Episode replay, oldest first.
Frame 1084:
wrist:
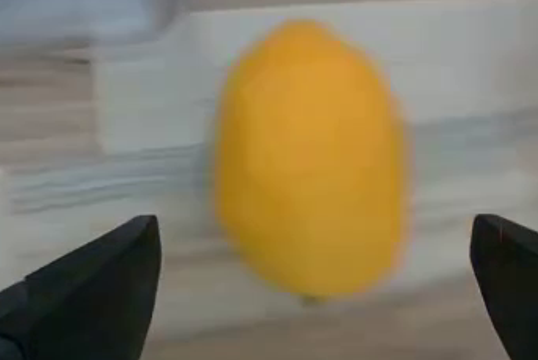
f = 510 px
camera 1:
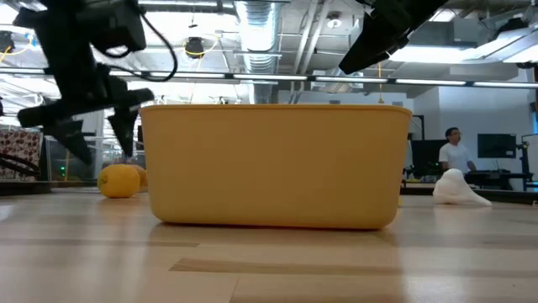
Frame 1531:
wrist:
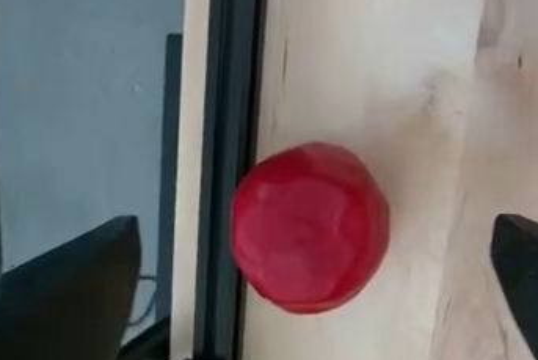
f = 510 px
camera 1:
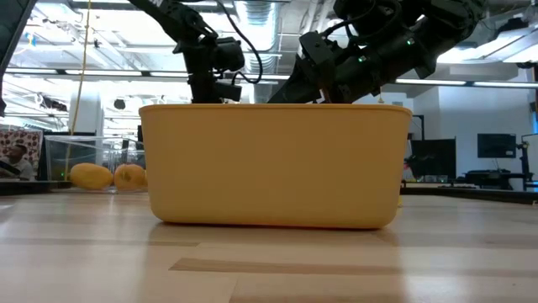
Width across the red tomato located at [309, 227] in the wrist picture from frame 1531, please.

6.2 cm

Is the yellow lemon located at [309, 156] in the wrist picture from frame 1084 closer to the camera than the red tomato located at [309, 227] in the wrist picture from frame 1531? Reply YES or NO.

YES

